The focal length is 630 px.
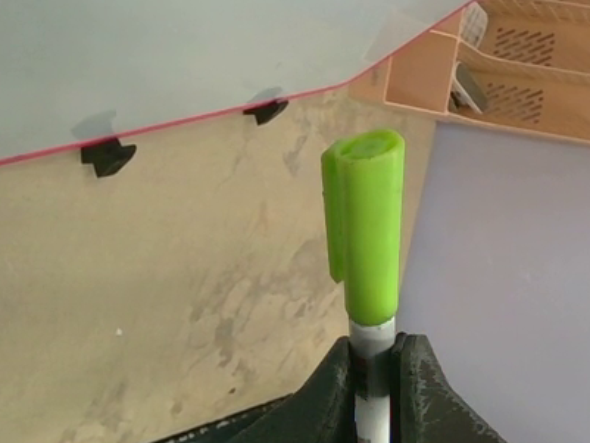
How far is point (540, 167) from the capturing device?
2.844 feet

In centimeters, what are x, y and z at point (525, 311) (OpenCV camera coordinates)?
(33.3, 13.0, 86.9)

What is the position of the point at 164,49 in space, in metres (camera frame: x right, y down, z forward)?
(-0.057, -0.077, 0.304)

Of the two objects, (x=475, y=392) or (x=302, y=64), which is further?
(x=475, y=392)

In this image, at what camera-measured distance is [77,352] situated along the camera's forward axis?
1.467ft

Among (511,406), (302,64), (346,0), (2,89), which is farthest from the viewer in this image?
(511,406)

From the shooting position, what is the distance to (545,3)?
0.789 m

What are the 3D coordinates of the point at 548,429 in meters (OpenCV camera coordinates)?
(0.359, 0.297, 0.845)

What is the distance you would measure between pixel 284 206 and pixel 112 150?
0.239 meters

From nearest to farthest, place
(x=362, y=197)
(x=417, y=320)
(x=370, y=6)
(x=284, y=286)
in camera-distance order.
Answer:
(x=362, y=197), (x=370, y=6), (x=284, y=286), (x=417, y=320)

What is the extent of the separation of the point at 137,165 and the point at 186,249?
87 mm

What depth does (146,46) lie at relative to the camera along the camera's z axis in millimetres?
291

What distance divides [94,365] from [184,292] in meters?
0.090

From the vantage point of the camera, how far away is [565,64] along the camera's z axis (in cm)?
82.1

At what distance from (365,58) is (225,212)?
17.3 centimetres

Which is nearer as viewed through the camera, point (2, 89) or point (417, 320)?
point (2, 89)

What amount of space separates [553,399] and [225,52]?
0.725 m

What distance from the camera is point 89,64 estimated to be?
27.9cm

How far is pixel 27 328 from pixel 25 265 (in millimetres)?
40

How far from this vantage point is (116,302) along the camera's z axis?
0.467 meters

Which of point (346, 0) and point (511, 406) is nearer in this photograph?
point (346, 0)

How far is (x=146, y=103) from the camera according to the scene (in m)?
0.367

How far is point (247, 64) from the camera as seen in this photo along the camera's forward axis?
1.279 feet
